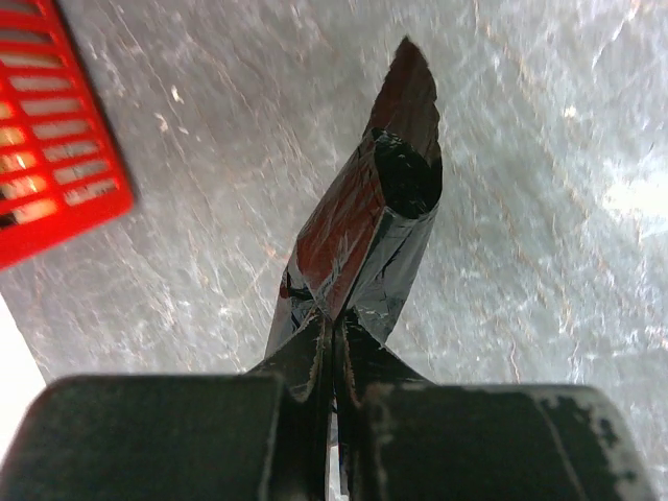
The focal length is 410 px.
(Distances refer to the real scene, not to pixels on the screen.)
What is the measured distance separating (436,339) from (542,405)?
231 mm

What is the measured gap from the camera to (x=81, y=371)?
0.454 m

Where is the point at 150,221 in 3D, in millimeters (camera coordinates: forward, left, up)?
(323, 150, 24)

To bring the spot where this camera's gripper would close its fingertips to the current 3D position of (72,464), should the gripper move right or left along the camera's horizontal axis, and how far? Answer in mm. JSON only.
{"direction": "left", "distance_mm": 18}

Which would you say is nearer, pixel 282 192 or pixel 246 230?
pixel 282 192

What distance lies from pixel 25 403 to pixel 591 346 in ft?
2.021

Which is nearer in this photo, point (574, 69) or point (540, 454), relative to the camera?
point (540, 454)

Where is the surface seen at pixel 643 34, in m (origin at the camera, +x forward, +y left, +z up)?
(0.166, -0.124, 0.089)

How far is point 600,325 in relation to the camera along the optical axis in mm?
212

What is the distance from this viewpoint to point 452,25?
192 mm

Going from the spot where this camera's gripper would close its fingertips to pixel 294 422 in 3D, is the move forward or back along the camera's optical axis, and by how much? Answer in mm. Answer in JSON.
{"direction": "back", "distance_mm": 104}

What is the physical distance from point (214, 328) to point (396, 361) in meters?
0.279

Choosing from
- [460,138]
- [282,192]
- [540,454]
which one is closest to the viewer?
[540,454]

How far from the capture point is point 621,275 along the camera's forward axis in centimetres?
20.0

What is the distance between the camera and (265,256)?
28.7 centimetres

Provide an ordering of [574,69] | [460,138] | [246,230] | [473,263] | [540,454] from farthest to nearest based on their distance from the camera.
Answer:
[246,230]
[473,263]
[460,138]
[574,69]
[540,454]

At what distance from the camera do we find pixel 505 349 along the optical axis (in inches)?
9.39

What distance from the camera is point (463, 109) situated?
7.98 inches

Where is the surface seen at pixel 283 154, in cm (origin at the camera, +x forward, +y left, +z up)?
(25.4, 3.5, 6.0)

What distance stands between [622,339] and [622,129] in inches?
4.20

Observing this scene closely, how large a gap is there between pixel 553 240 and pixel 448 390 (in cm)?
20.1

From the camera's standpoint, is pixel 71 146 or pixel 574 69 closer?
pixel 574 69

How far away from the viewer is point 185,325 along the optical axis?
35.1 centimetres

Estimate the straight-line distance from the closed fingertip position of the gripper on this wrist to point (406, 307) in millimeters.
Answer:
116

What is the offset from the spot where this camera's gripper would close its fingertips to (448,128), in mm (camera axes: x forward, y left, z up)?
(60, -57, 83)

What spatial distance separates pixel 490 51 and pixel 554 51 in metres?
0.027

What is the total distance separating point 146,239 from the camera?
1.091 ft
